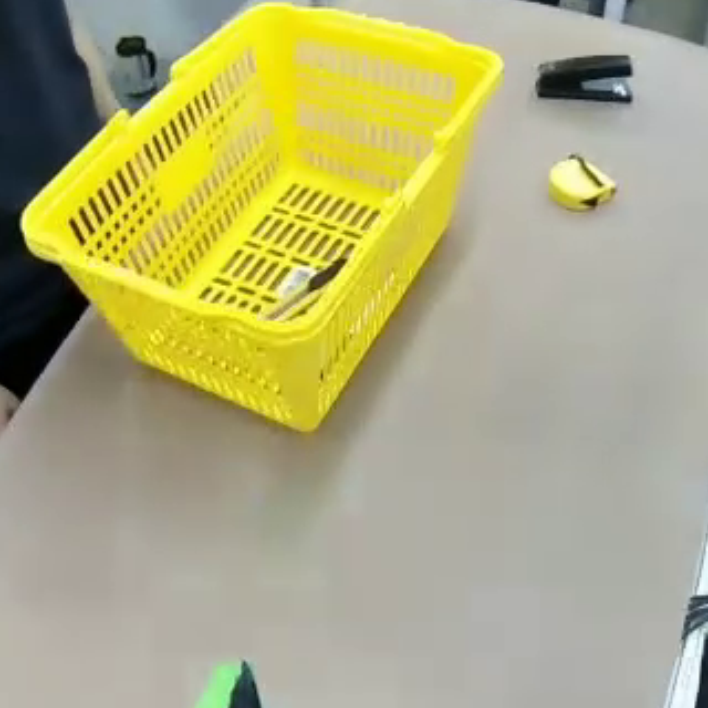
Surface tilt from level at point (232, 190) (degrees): 84
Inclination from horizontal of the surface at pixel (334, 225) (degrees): 2
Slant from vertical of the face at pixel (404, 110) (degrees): 9
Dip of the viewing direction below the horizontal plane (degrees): 53
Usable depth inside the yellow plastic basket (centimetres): 19
